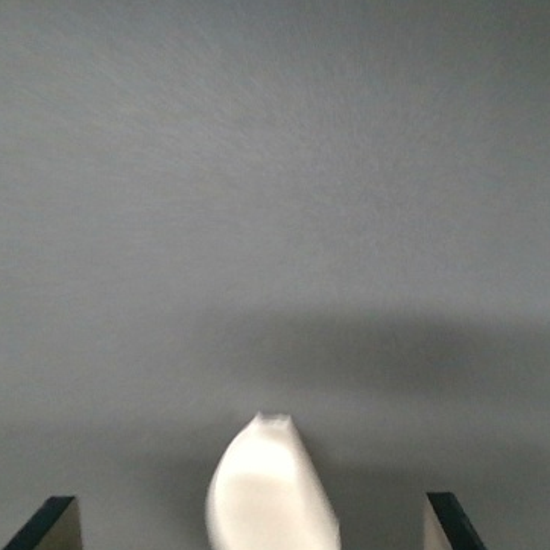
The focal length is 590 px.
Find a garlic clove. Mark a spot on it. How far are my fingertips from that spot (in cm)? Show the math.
Where the fingertips would meet: pixel (254, 533), depth ≈ 16.4 cm
Garlic clove: pixel (272, 514), depth ≈ 23.5 cm
Ahead = object depth − fingertip depth = 23.5 − 16.4 = 7.1 cm
Right of the fingertips ≈ 0.3 cm
Down from the fingertips ≈ 1.9 cm
Straight-line distance = √(ahead² + right² + down²) = √(7.1² + 0.3² + 1.9²) = 7.4 cm
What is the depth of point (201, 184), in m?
0.245
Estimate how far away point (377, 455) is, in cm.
25.9
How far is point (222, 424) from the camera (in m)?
0.259
